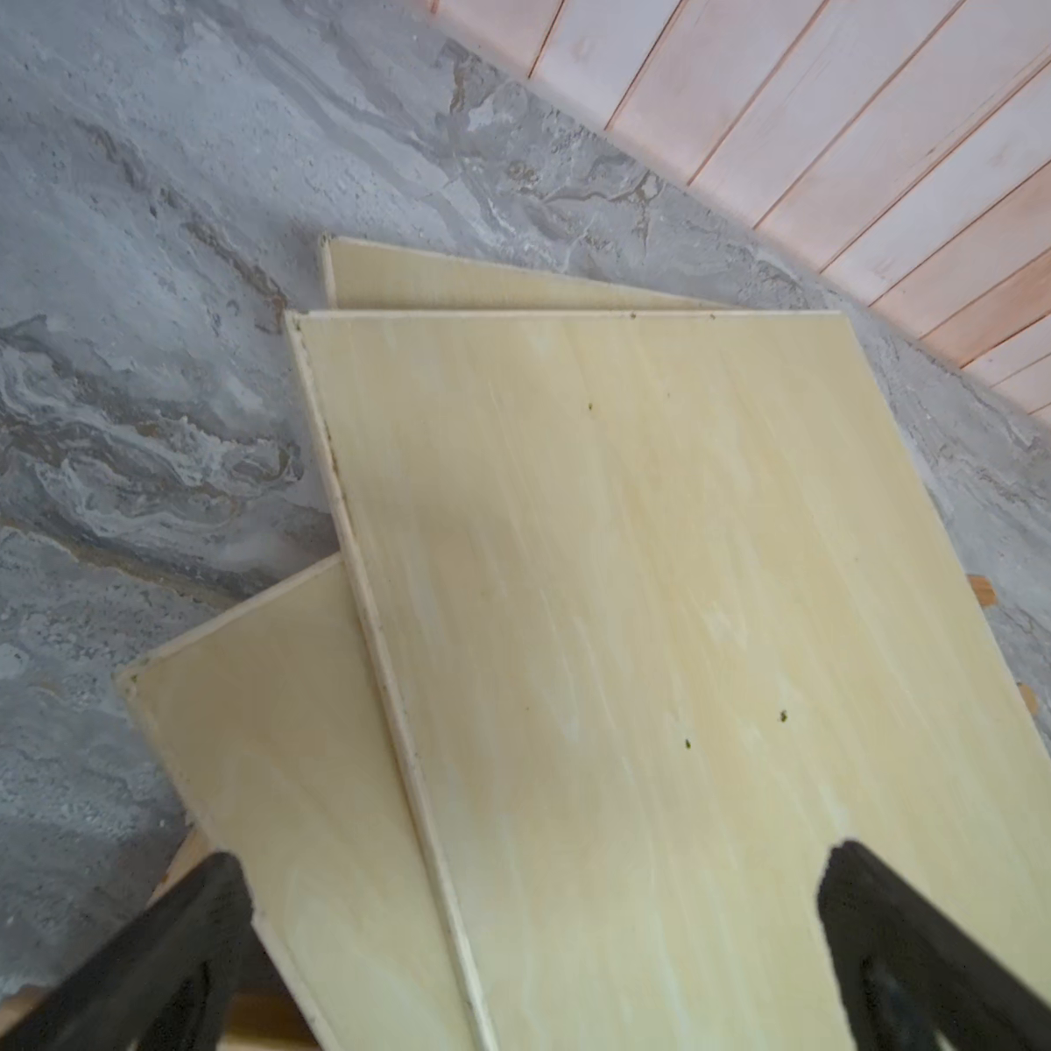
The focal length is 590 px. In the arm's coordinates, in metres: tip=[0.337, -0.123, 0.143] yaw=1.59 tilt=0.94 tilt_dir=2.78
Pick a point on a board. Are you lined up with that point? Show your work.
Board: at (694, 669)
Spot straight below the gripper: (411, 841)
Offset right in the picture ≈ 0.095 m
Offset up in the picture ≈ 0.048 m
Picture right, in the arm's axes = (cos(yaw), sin(yaw)) = (cos(1.59), sin(1.59)) = (-0.019, 1.000)
Picture up, in the arm's axes = (-sin(yaw), cos(yaw)) = (-1.000, -0.019)
Move = offset right · picture right + offset up · picture up = 0.095 · (-0.019, 1.000) + 0.048 · (-1.000, -0.019) = (-0.050, 0.094) m
New position = tip + move = (0.337, -0.123) + (-0.050, 0.094) = (0.287, -0.029) m
Distance to move = √((-0.050)² + 0.094²) = 0.106 m
Lined up (within 0.02 m)? 0.106 ≥ 0.02, so no
